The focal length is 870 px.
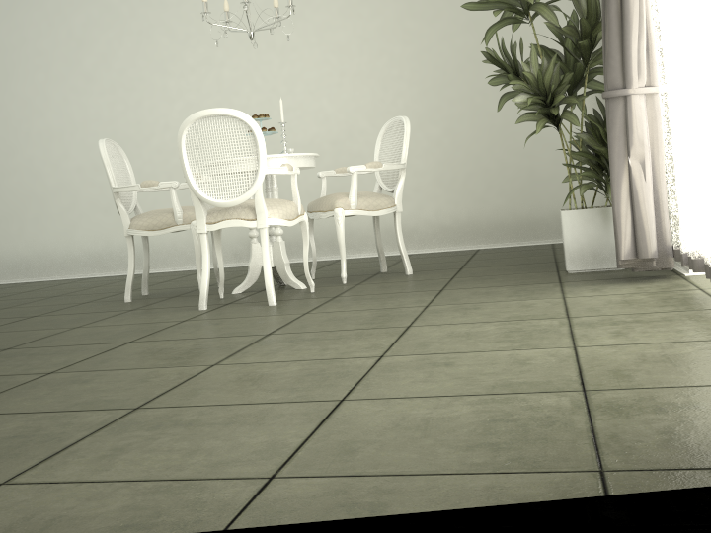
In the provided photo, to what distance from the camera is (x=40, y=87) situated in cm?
828

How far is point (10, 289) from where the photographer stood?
7635 millimetres

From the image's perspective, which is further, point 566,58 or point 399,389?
point 566,58

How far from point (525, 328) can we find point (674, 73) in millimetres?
1344

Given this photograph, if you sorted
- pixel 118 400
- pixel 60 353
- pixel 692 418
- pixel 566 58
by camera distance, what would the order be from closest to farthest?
pixel 692 418, pixel 118 400, pixel 60 353, pixel 566 58

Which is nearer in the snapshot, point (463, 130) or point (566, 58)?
point (566, 58)

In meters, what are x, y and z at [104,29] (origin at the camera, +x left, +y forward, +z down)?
(2.39, 8.10, -2.25)

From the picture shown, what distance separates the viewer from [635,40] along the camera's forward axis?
3.98 m

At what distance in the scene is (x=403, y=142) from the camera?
5.67 metres

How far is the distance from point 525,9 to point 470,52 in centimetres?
258

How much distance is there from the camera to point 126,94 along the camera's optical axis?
8.11 meters

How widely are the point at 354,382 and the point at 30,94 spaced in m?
6.86

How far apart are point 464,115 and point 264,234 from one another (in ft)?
11.0

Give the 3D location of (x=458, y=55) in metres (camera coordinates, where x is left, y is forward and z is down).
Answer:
(-0.90, 7.44, -1.83)

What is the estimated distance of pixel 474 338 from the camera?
311 centimetres

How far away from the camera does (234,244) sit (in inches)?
316

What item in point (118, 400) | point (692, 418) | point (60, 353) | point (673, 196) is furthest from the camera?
point (673, 196)

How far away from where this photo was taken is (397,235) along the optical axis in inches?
225

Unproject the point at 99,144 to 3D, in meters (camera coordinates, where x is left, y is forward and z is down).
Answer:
(1.63, 5.50, -0.77)

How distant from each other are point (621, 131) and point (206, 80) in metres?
4.71

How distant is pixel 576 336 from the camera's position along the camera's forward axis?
2964mm

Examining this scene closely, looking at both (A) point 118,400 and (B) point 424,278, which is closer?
(A) point 118,400

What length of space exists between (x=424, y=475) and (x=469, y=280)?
3407 mm
